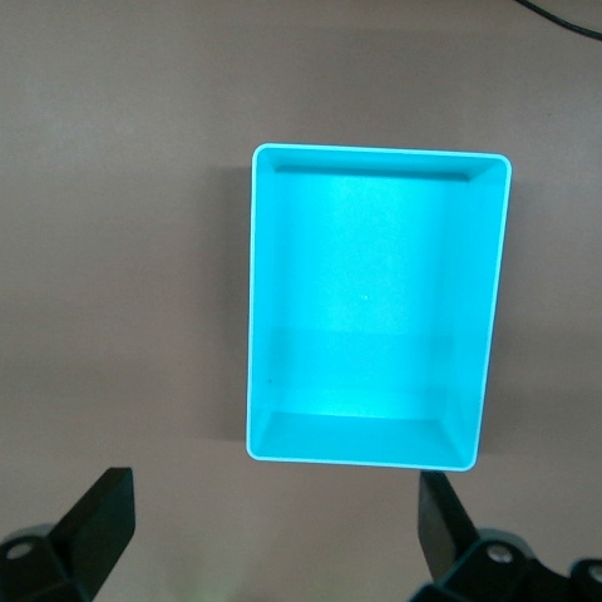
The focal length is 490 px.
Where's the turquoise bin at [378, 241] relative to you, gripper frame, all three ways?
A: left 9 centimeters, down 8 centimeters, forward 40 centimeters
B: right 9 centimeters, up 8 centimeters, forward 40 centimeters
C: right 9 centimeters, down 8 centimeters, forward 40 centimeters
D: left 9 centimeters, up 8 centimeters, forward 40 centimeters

B

